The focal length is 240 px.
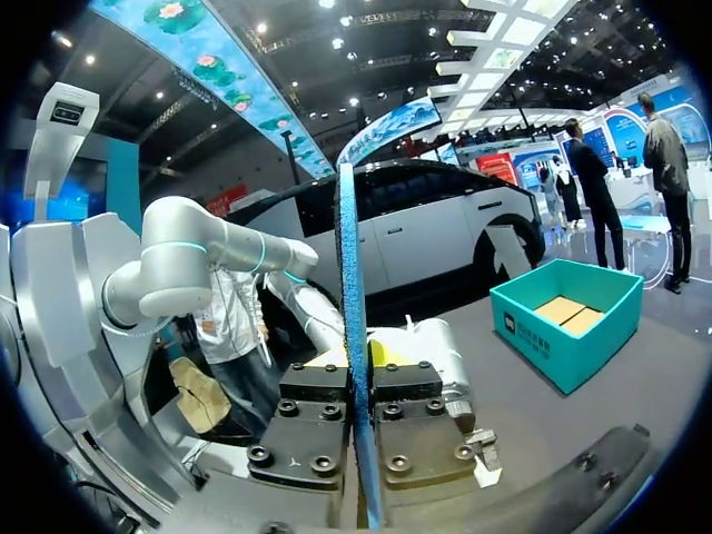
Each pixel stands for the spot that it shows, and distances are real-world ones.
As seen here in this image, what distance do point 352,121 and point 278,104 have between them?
7.706ft

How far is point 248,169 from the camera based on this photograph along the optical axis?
5.878 metres

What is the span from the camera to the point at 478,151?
6.522 m

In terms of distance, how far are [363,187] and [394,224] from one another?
1.782 feet

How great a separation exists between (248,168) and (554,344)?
281.13 inches

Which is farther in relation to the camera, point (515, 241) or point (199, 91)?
point (199, 91)

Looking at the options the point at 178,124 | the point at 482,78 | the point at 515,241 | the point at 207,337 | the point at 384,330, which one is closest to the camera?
the point at 384,330

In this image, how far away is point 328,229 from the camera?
2.609 m

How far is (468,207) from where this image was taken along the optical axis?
242.2cm

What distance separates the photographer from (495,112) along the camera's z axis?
6104 millimetres

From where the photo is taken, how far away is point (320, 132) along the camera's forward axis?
251.00 inches

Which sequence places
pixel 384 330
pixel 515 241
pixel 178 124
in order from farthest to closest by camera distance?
1. pixel 178 124
2. pixel 515 241
3. pixel 384 330

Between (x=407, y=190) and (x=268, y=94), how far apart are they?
15.794 ft

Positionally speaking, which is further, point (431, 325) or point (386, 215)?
point (386, 215)

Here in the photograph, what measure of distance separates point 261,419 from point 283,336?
1607 mm

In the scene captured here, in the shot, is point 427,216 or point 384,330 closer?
point 384,330

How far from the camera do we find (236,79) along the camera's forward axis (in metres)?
3.817

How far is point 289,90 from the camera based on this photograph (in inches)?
190.44

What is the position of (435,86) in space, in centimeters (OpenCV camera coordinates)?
(225.2, -516.5, 553.6)

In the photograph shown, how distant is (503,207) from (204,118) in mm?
6746

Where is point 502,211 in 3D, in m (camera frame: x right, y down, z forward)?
(1.657, -0.524, 2.387)

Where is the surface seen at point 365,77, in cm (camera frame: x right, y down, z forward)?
(11.3, -478.1, 497.7)

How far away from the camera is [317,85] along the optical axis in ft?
16.123
